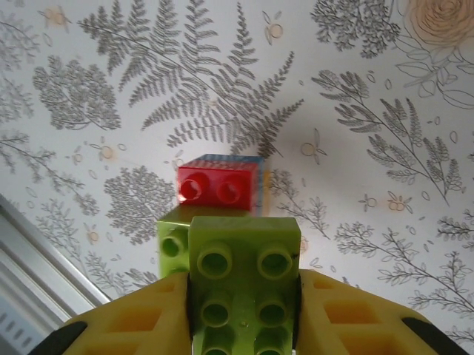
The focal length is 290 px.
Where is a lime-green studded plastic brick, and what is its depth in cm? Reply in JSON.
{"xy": [244, 258], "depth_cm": 8.2}
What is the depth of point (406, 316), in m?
0.063
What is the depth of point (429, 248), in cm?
18.0
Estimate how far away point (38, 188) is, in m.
0.234
